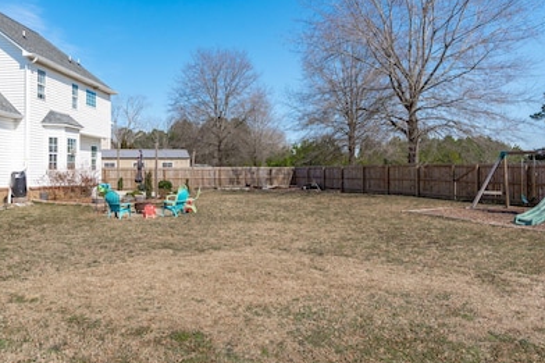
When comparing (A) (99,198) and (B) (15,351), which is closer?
(B) (15,351)

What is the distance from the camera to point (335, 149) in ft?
100

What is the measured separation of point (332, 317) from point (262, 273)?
1.82m

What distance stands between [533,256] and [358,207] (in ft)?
29.0

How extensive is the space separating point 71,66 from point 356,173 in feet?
57.5

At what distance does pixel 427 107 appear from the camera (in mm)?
21734

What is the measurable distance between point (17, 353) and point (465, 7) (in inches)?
924

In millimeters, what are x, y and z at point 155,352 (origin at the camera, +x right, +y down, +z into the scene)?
(-1009, 1454, 3402)

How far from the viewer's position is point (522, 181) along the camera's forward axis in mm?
16998

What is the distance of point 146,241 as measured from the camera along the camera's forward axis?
838cm

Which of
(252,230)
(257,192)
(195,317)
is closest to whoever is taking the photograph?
(195,317)

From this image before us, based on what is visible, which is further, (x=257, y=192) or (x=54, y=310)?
(x=257, y=192)

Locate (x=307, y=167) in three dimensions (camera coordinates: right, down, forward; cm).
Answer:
(244, -104, 3008)

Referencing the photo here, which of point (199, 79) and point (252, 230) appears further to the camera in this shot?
point (199, 79)

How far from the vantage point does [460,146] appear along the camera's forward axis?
24.3 meters

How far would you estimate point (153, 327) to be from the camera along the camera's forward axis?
3.91m

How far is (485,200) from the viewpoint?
1858cm

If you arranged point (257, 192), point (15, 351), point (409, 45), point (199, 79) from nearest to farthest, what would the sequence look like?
point (15, 351)
point (409, 45)
point (257, 192)
point (199, 79)

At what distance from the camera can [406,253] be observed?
25.5 feet

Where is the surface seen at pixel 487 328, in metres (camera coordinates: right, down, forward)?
(2.04, 1.42, 4.26)

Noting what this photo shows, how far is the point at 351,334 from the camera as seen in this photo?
13.0 feet

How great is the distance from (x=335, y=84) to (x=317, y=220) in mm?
17617

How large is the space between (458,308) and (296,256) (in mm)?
2943
